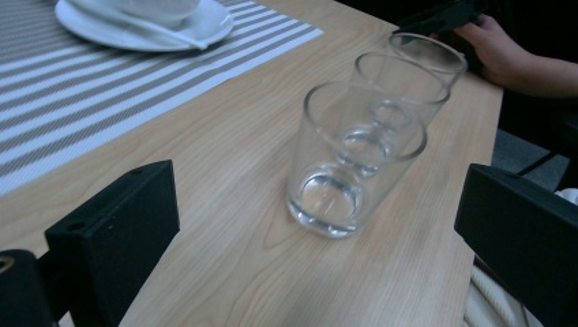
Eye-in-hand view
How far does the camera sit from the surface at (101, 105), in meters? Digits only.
0.261
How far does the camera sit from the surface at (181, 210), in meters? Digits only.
0.204
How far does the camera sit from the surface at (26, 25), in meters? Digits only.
0.329
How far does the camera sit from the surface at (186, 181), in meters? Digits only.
0.222
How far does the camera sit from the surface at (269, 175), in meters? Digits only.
0.243
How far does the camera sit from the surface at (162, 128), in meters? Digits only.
0.256
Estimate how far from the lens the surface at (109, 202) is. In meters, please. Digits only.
0.066
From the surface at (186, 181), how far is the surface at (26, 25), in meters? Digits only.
0.294
